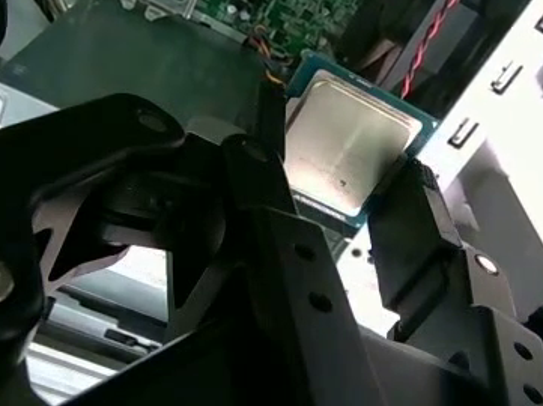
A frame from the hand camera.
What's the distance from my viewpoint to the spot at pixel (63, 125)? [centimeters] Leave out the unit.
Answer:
10
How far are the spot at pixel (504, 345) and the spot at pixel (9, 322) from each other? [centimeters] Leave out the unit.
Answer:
7
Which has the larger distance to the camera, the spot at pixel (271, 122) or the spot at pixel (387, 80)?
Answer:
spot at pixel (387, 80)
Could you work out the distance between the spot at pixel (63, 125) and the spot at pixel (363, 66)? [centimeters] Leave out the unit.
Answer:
18
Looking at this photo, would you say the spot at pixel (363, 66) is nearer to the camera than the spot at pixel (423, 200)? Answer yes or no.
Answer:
No
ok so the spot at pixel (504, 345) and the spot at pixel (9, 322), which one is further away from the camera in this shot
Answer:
spot at pixel (504, 345)
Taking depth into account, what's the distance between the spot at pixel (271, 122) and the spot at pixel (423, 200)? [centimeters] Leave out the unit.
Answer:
4
